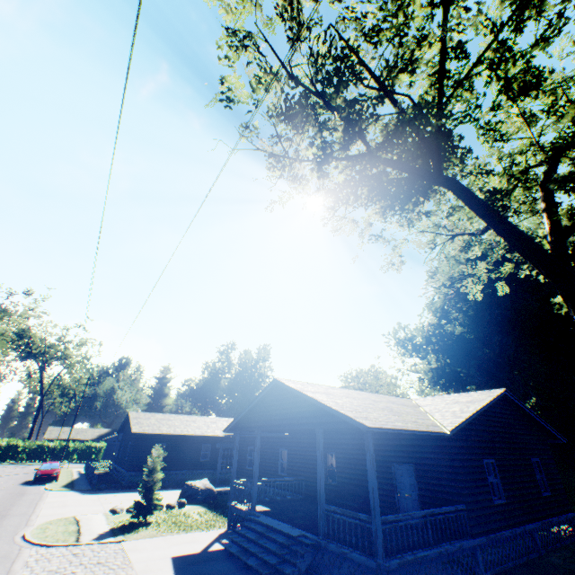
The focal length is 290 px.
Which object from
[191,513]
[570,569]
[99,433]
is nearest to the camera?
[570,569]

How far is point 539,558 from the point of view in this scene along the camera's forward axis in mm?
11984

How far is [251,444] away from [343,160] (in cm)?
2324

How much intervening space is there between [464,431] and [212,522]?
1384 cm

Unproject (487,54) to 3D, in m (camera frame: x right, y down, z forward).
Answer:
(5.05, -5.90, 7.27)

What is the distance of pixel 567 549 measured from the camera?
519 inches

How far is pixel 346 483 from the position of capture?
1552 cm

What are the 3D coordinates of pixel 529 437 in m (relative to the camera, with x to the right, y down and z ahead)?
(13.28, 8.26, 15.77)

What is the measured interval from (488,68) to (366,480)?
16.9m

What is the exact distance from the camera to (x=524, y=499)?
13.2 m

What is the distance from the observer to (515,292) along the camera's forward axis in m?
27.7

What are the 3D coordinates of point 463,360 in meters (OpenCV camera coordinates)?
(17.04, 7.10, 27.89)

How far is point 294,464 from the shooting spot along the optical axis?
1939 centimetres

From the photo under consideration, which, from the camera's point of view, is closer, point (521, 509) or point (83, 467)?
point (521, 509)

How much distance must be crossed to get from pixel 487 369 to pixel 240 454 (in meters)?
23.8

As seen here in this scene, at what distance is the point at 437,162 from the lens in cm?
844

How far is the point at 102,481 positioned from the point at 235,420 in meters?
24.0

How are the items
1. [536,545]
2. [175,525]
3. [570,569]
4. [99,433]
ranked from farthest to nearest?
[99,433] → [175,525] → [536,545] → [570,569]

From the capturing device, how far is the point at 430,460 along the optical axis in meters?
12.3

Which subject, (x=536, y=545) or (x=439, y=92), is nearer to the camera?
(x=439, y=92)

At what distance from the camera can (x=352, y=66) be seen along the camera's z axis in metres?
6.71

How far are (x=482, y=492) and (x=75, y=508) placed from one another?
887 inches
